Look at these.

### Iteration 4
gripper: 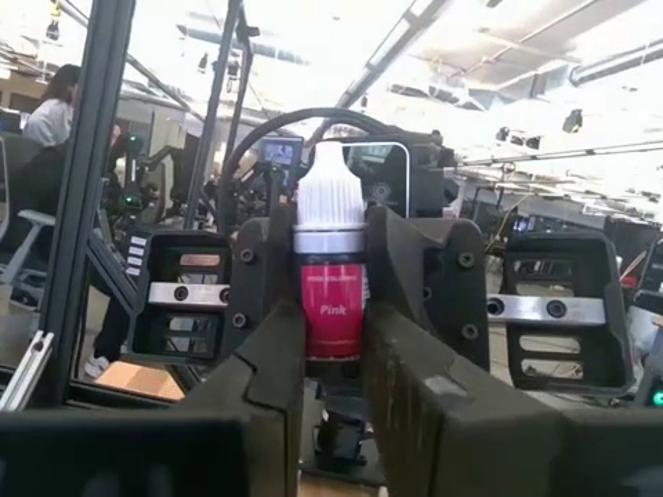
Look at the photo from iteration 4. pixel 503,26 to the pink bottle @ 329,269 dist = 16.7 feet.
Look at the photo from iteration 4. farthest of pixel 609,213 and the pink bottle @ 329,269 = Pixel 609,213.

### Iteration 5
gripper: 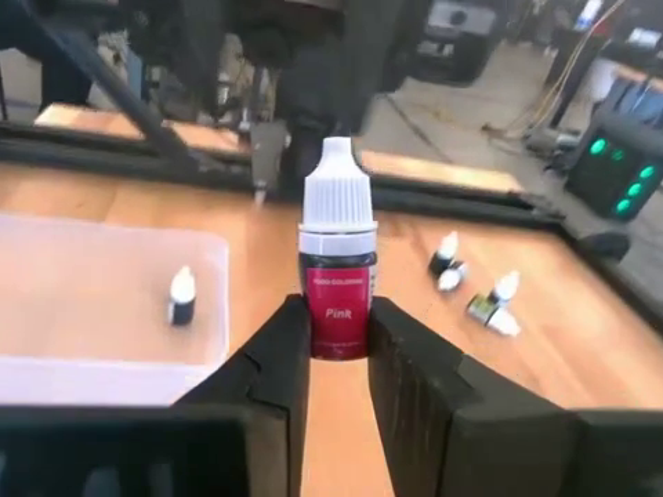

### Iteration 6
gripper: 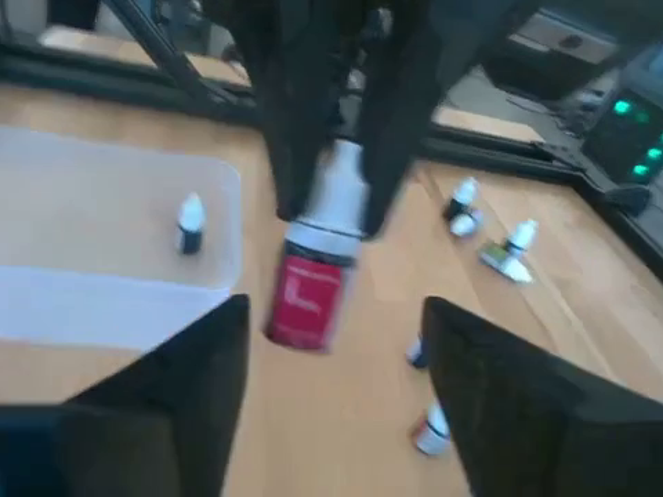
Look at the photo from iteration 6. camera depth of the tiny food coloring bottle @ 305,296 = 0.3 feet.

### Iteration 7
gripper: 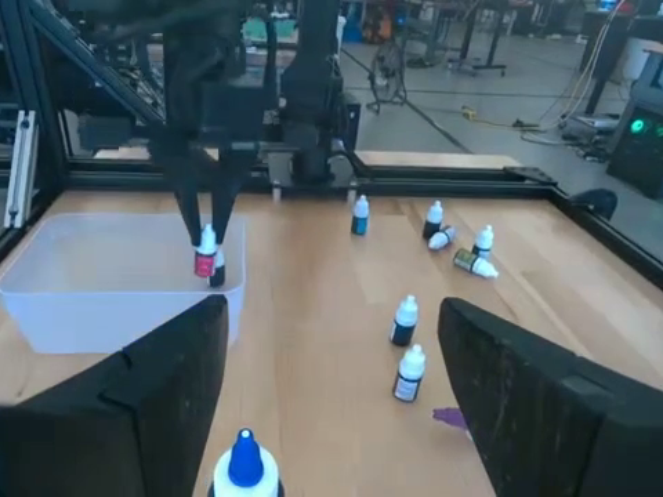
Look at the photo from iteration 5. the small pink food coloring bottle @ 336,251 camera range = 0.3 feet.
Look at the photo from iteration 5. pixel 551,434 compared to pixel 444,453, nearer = Pixel 551,434.
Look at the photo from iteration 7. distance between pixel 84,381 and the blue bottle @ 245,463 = 0.4 feet.
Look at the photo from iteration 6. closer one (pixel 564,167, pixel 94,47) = Pixel 94,47.
